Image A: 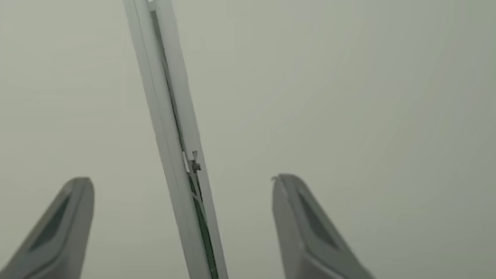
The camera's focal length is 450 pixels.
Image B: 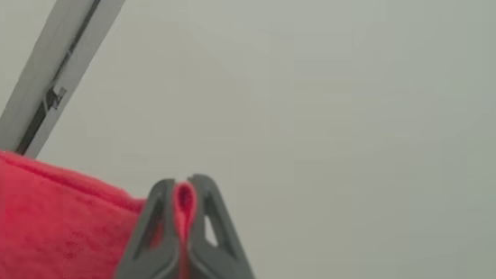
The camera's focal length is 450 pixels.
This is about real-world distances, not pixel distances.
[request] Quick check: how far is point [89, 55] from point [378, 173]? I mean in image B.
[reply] roughly 14.2in
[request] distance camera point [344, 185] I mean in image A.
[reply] Maybe 27.1in.
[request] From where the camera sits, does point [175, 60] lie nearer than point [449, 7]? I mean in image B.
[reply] no
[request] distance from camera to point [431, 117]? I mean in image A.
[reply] Roughly 25.4in from the viewpoint.
